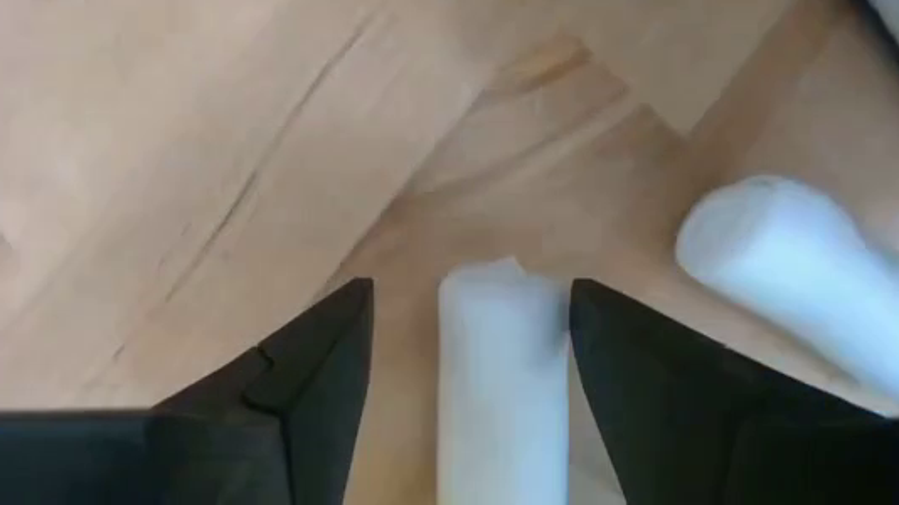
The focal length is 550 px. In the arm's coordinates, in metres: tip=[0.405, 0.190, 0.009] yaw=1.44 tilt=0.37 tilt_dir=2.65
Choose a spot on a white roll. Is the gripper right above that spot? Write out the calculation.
White roll: pixel (504, 312)
Where the gripper would land: (471, 289)
Offset right in the image ≈ 0.007 m
Offset up in the image ≈ -0.004 m
Image right, in the arm's axes = (cos(yaw), sin(yaw)) = (cos(1.44), sin(1.44)) = (0.130, 0.991)
Image up, in the arm's axes = (-sin(yaw), cos(yaw)) = (-0.991, 0.130)
Move = offset right * image right + offset up * image up = 0.007 * (0.130, 0.991) + (-0.004) * (-0.991, 0.130) = (0.005, 0.006) m
Goal = tip + move = (0.405, 0.190) + (0.005, 0.006) = (0.410, 0.196) m
Distance to move = sqrt(0.005^2 + 0.006^2) = 0.008 m
Lined up (within 0.02 m)? 0.008 < 0.02, so yes
